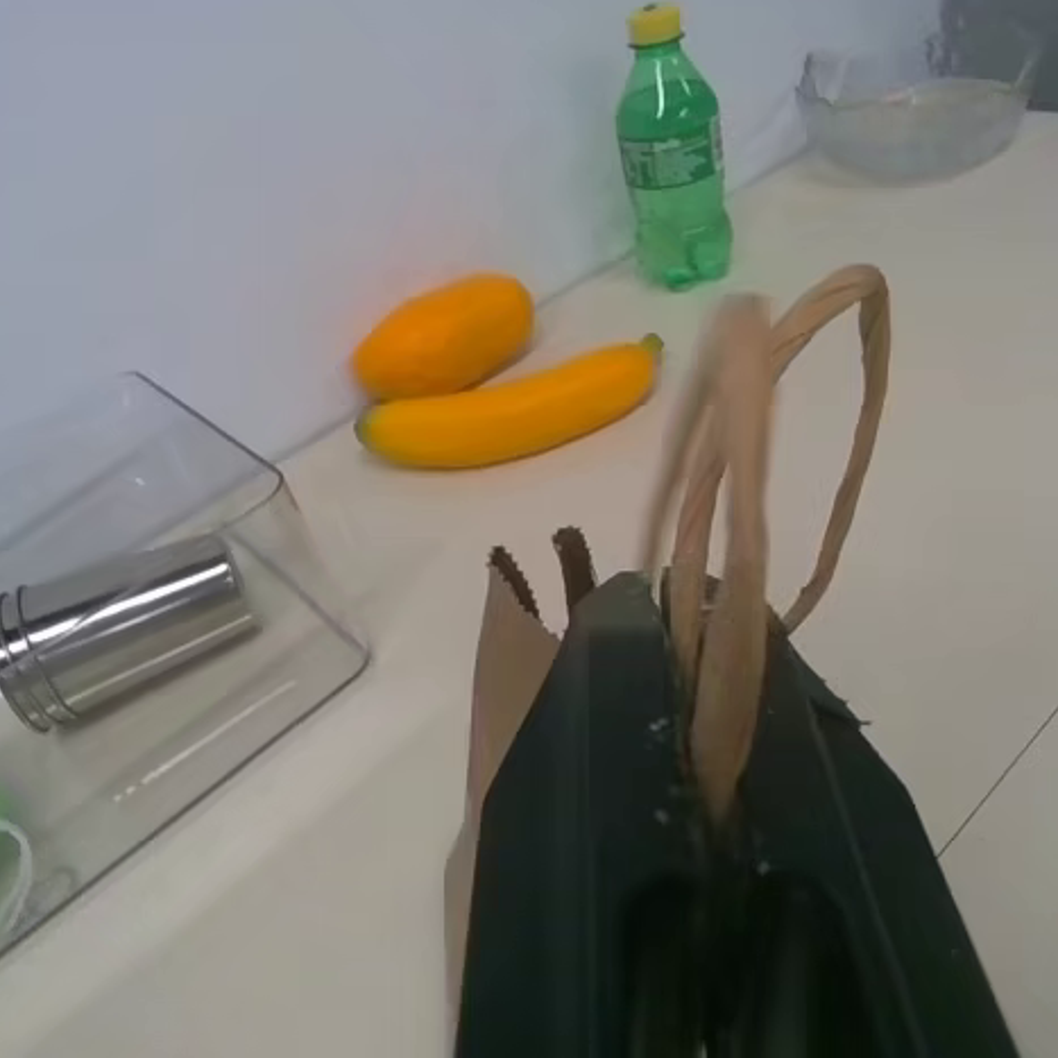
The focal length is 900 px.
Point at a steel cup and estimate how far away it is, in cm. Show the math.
Position in the image: (109, 633)
Edges: (97, 565), (137, 686)
Size in the image = sqrt((137 - 97)^2 + (686 - 565)^2) = 127 px
True size: about 5.1 cm
Distance from the camera = focal length * true size / size in the image = 900 * 5.1 / 127 = 36.1 cm
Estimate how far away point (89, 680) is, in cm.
34.9
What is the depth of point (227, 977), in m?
0.276
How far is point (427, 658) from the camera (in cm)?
36.2
